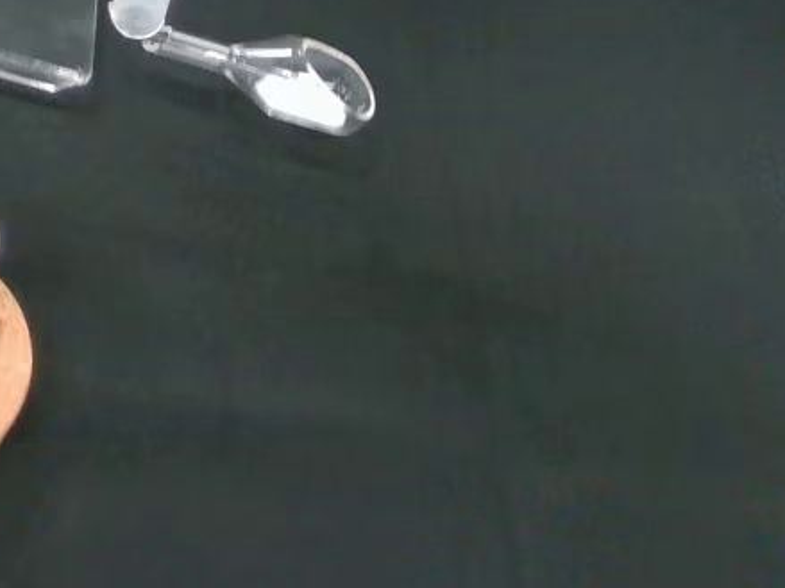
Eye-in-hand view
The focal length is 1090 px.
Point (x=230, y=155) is 0.0cm above the table.
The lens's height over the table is 32.9cm.
